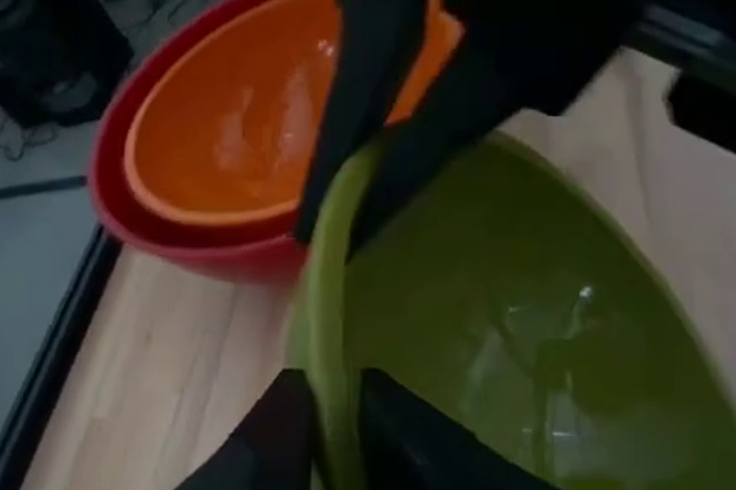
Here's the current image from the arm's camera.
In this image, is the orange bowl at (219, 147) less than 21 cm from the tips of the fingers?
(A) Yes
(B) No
(B) No
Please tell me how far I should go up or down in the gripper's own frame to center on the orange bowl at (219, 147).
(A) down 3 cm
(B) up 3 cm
(B) up 3 cm
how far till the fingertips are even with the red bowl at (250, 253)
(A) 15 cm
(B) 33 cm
(A) 15 cm
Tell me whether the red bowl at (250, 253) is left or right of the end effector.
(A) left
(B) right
(A) left
